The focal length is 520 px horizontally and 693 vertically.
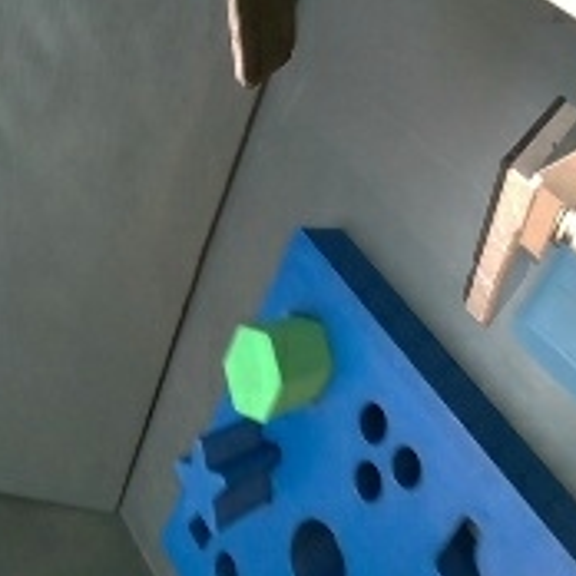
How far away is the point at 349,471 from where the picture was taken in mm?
312

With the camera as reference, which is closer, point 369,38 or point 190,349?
point 369,38

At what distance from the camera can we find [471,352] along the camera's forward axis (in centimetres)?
31.3

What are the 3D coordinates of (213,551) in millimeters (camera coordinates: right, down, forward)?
(-53, 144, 387)

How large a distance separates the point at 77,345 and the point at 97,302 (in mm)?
37

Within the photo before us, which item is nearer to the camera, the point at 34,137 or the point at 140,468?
the point at 34,137

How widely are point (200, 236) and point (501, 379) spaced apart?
0.826 ft

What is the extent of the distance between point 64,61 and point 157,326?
0.577 feet

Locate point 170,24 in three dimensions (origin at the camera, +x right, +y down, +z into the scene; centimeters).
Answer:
(-8.4, -14.2, 37.4)

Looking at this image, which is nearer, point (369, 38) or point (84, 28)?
point (369, 38)

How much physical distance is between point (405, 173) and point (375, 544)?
0.174 meters

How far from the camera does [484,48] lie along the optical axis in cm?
29.9

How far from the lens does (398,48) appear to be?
0.333m

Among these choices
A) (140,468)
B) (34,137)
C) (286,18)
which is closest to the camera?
(286,18)

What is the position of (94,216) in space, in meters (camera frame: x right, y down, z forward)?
(-0.152, -0.043, 0.422)

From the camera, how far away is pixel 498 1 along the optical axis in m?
0.293

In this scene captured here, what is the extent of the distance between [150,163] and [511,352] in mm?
283

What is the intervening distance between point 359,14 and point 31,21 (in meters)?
0.226

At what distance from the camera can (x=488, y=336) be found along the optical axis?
30.6 centimetres

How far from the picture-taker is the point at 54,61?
377mm

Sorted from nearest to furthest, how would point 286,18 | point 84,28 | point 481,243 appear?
point 481,243 < point 286,18 < point 84,28

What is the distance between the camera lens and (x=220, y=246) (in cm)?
44.0

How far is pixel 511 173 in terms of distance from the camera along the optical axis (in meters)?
0.102
